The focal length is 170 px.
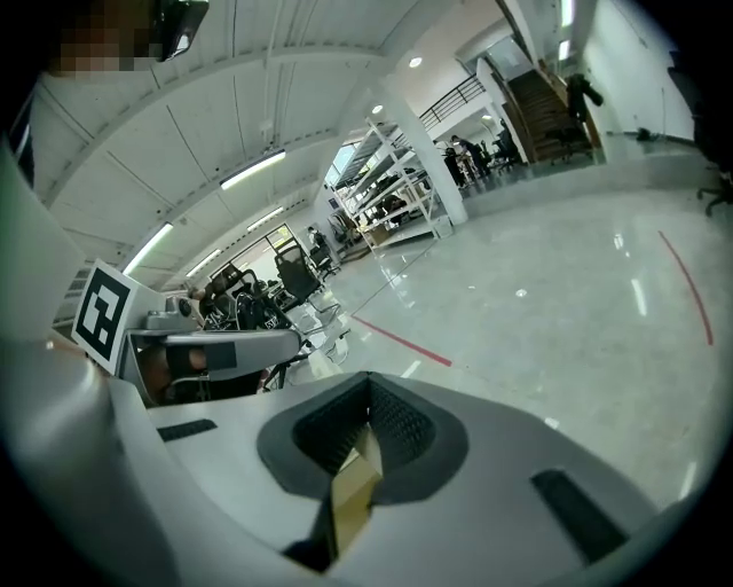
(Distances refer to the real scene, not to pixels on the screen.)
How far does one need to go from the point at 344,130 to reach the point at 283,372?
13.919ft

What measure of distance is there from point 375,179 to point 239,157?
2471mm

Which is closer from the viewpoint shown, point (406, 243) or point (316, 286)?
point (316, 286)

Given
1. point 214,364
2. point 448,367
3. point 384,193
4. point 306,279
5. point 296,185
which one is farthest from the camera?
point 296,185

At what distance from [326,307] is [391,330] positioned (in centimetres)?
150.6

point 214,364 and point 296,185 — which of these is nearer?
point 214,364

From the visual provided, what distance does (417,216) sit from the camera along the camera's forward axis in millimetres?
3243

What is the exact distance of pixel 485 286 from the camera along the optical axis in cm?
101.2

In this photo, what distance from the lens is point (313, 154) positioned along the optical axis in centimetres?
334.2

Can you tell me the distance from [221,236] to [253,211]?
1083mm

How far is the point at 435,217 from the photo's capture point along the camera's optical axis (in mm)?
2623

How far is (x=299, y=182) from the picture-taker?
4240 millimetres

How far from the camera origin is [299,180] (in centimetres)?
412.8

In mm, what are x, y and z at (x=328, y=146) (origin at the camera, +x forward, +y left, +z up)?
(3273, 904, 3334)

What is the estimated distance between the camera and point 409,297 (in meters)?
1.467

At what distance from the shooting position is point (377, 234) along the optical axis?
12.077 feet

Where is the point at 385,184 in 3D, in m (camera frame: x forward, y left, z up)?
(2.659, -0.308, 1.803)

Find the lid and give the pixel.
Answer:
[353,487]
